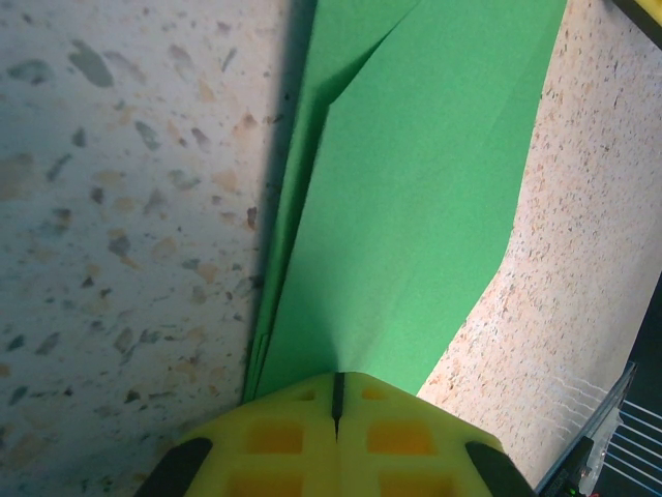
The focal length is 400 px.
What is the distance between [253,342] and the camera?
73 mm

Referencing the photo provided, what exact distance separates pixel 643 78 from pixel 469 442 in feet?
0.704

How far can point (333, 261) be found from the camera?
7.7 cm

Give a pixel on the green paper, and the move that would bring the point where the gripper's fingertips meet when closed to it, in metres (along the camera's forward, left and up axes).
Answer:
[414,207], offset (-0.004, -0.017, 0.043)

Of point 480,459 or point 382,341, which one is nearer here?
point 480,459

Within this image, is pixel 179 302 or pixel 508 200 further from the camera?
pixel 508 200

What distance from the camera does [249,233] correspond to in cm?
6.6

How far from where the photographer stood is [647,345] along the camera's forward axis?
1.829 feet

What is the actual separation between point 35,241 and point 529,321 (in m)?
0.185

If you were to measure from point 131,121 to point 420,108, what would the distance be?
5.4cm

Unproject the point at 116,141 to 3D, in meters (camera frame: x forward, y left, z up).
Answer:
(0.049, 0.026, 0.013)

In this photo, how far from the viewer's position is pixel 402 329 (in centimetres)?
10.5

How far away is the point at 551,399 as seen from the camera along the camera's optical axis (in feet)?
0.860

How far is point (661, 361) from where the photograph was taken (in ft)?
1.800

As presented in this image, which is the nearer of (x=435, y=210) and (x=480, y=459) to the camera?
(x=480, y=459)

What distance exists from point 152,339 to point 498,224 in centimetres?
10.5

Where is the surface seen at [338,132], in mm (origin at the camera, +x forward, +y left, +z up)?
(68, -1, 19)

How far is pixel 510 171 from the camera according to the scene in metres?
0.122
